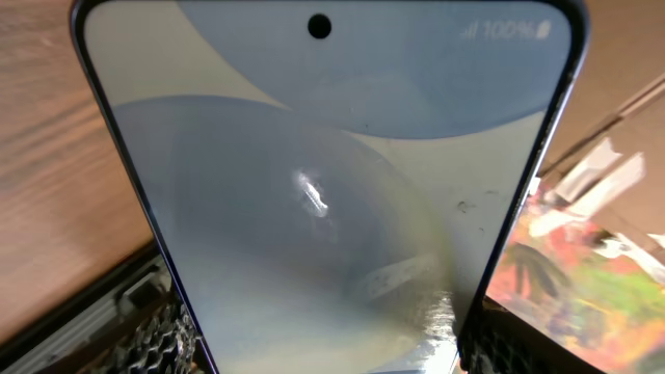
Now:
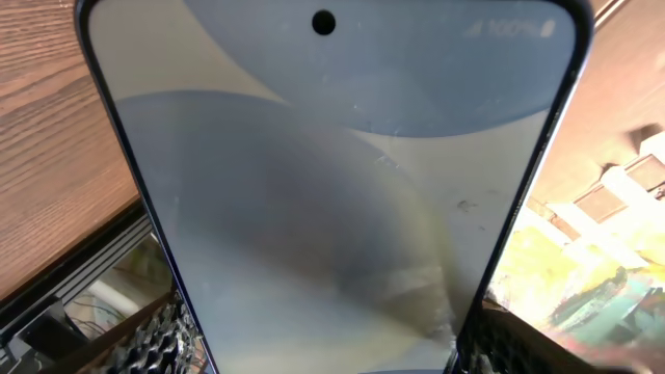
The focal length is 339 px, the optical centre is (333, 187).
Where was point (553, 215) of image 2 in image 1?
[657, 247]
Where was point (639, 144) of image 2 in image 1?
out of view
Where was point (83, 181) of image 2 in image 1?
hidden
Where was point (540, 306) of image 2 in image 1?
[628, 350]
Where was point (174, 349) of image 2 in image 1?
on the gripper
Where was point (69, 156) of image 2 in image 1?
hidden
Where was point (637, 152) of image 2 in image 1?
out of view
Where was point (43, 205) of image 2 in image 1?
hidden
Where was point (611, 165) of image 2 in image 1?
out of view
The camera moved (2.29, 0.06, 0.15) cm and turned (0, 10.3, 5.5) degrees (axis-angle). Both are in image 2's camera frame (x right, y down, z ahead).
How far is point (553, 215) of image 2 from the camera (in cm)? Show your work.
Same point in image 1: (657, 247)
Lens distortion: small
Corrected for the turn = (657, 247) rotated by (0, -10.3, -5.5) degrees = (560, 214)
Parallax in x = 560 - 553 = 7 px, too small to triangulate
Depth: about 96.1 cm
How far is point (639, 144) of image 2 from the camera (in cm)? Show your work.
Same point in image 1: out of view, so can't triangulate
Depth: about 78.0 cm
